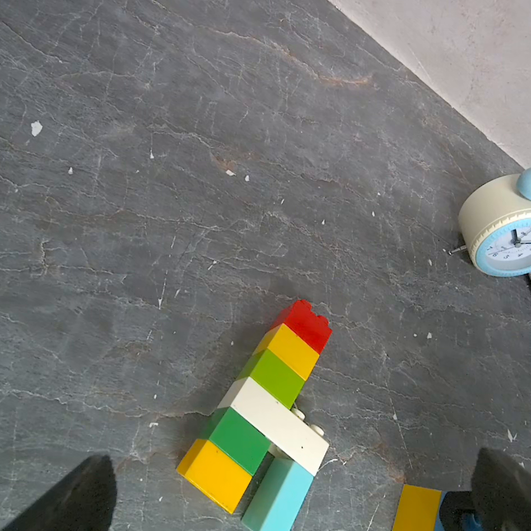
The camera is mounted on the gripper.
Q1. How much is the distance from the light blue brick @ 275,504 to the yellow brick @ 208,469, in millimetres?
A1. Approx. 42 millimetres.

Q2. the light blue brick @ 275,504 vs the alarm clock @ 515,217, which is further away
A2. The alarm clock.

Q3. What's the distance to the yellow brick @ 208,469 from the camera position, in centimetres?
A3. Approx. 19.7 centimetres.

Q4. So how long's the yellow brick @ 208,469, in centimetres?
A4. Approx. 3.6 centimetres.

